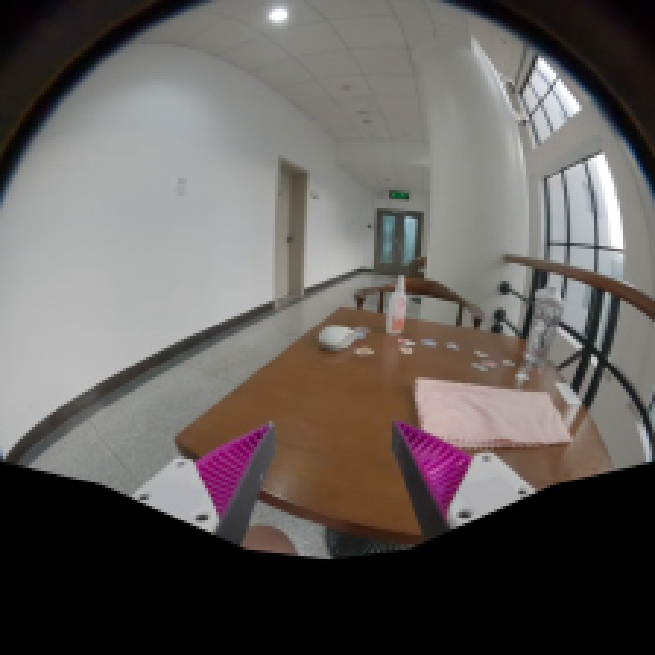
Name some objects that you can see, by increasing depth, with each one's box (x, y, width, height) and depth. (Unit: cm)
1. pink cloth: [415, 377, 155, 73], 33.1 cm
2. clear plastic bottle: [518, 287, 46, 90], 48.3 cm
3. white computer mouse: [319, 325, 38, 26], 55.0 cm
4. clear plastic bottle: [386, 275, 20, 58], 64.7 cm
5. wooden chair: [354, 278, 131, 50], 132.0 cm

